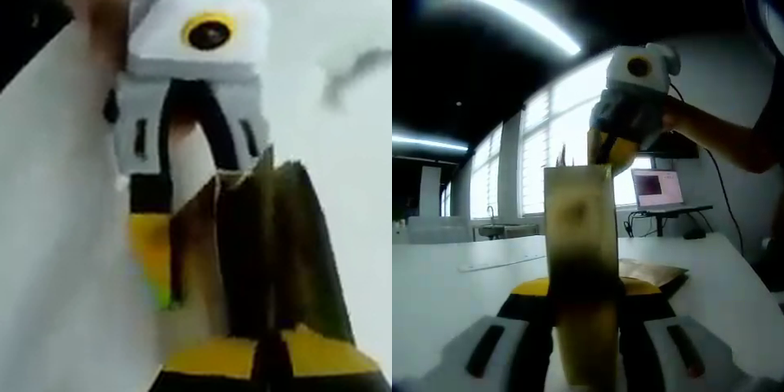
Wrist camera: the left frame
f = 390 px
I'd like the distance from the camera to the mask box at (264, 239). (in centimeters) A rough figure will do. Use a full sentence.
The mask box at (264, 239) sits 13 cm from the camera.

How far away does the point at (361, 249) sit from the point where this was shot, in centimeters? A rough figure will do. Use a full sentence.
Measured from the camera, the point at (361, 249) is 34 cm away.

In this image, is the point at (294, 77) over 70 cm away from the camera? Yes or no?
no

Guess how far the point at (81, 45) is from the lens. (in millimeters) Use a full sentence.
The point at (81, 45) is at a depth of 309 mm.

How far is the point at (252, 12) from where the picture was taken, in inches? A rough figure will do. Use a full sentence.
The range from the camera to the point at (252, 12) is 7 in.

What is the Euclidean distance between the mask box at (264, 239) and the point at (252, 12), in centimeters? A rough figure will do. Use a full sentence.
Between the mask box at (264, 239) and the point at (252, 12), the distance is 12 cm.

